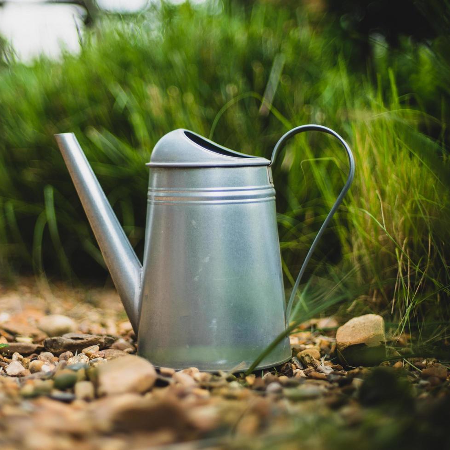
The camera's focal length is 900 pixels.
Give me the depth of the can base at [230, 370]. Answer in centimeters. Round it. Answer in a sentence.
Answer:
The depth of the can base at [230, 370] is 81 cm.
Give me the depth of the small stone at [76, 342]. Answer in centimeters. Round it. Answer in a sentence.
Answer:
The depth of the small stone at [76, 342] is 92 cm.
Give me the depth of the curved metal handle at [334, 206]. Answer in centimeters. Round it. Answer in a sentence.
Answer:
The depth of the curved metal handle at [334, 206] is 80 cm.
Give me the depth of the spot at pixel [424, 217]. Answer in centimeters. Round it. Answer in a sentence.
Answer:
The depth of the spot at pixel [424, 217] is 94 cm.
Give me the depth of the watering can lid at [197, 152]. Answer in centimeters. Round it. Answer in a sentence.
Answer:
The depth of the watering can lid at [197, 152] is 82 cm.
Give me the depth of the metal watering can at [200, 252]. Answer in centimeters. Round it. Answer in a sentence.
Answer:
The depth of the metal watering can at [200, 252] is 81 cm.
